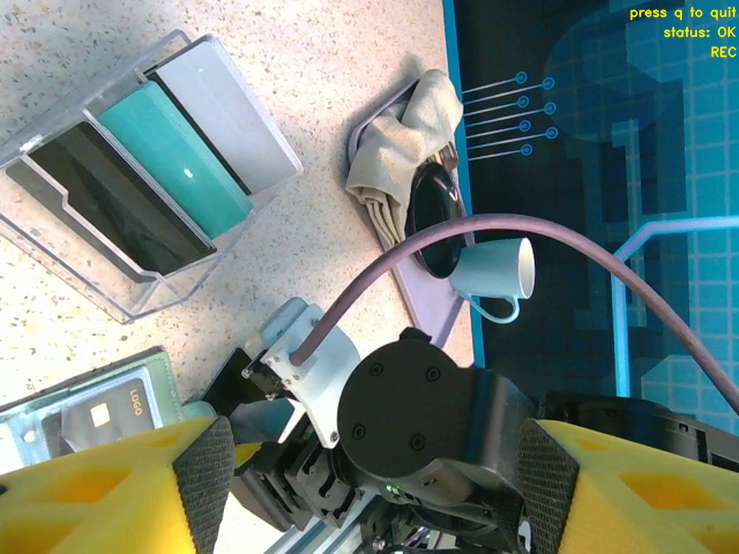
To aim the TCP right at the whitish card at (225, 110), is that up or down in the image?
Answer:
Needs to go up.
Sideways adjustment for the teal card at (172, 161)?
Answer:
10.7 centimeters left to line up with the teal card at (172, 161).
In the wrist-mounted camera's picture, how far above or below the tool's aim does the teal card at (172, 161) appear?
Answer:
The teal card at (172, 161) is 2.0 centimeters up.
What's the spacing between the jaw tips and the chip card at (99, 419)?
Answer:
21.4 centimeters.
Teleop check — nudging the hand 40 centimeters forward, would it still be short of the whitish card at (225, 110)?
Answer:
no
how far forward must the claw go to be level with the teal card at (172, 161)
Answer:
Still 16.6 centimeters.
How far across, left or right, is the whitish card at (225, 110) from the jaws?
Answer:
It's 8.5 centimeters left.
